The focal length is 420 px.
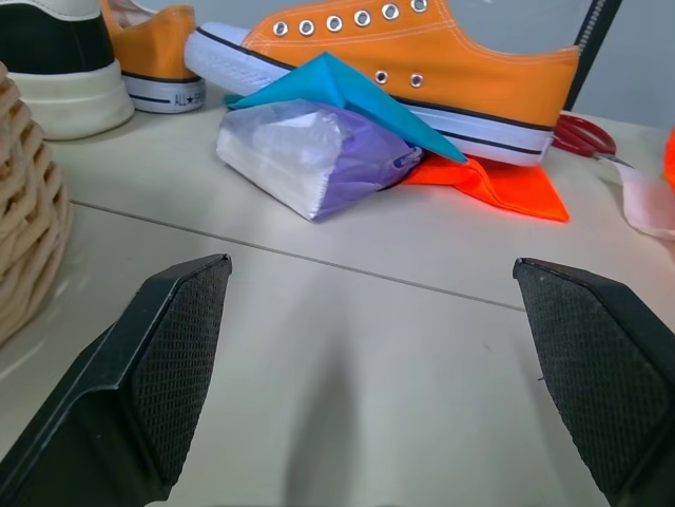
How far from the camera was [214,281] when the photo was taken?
0.090 meters

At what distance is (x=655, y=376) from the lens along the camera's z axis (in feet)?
0.188

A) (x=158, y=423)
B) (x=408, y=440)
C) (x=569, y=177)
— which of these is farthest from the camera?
(x=569, y=177)

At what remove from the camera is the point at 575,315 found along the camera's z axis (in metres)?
0.076

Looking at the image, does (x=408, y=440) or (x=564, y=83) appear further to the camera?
(x=564, y=83)

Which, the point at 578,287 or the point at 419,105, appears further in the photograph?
the point at 419,105

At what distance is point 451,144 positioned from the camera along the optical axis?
291mm

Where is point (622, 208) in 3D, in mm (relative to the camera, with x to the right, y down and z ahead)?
(216, -33, 306)

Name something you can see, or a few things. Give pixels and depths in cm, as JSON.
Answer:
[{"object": "blue-purple packet", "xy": [317, 148], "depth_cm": 24.1}]

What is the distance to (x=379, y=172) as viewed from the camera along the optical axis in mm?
269

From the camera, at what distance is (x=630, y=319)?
0.066 metres

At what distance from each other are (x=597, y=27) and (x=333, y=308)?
27.63 inches

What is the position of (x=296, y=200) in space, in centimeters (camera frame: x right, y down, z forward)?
(-2.1, -3.2, 25.0)

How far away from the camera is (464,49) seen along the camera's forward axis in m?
0.277

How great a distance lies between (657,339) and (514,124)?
0.278m

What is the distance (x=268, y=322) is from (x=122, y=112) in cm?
23.6

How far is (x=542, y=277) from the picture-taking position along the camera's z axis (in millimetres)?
89

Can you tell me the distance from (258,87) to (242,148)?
0.176ft
